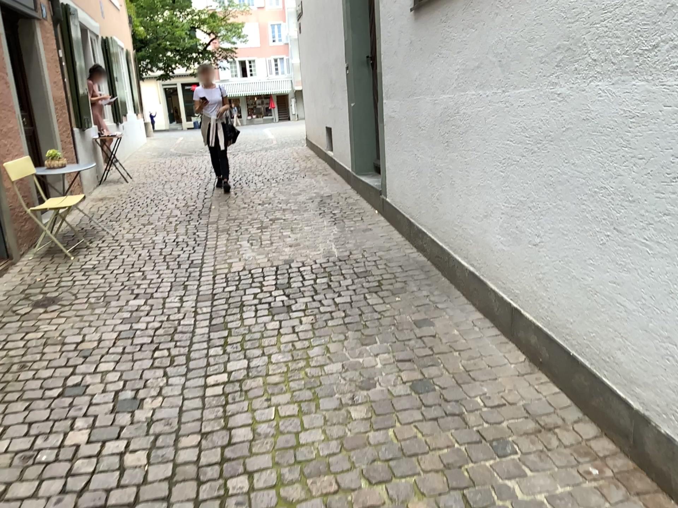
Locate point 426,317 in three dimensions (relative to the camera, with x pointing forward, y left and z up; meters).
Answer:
(3.16, -0.52, -0.35)

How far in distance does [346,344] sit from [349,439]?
809mm

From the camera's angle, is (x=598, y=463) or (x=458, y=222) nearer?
(x=598, y=463)

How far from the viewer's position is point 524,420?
7.16ft

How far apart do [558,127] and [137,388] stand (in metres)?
2.19

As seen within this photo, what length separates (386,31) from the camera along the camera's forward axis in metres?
4.65

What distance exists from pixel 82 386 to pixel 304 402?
1.12 metres

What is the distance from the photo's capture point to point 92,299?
12.5 ft

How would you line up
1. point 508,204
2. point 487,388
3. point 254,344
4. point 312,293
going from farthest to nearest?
point 312,293 → point 254,344 → point 508,204 → point 487,388

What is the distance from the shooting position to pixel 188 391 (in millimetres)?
2629

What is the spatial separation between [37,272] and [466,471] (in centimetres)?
377

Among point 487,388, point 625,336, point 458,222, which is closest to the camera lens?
point 625,336

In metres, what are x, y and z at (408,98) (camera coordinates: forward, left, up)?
(4.25, -0.56, 1.18)

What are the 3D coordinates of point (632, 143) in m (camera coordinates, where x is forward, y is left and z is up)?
(1.78, -0.94, 0.35)

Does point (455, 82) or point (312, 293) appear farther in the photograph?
point (312, 293)

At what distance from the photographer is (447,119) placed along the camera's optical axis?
11.2 ft

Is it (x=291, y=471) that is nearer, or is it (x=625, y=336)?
(x=625, y=336)

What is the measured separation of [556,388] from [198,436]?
4.88ft

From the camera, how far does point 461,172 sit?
328 cm

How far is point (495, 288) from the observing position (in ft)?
9.61

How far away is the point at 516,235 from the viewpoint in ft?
8.69

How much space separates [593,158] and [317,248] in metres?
2.80

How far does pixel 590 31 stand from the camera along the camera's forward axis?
1948mm
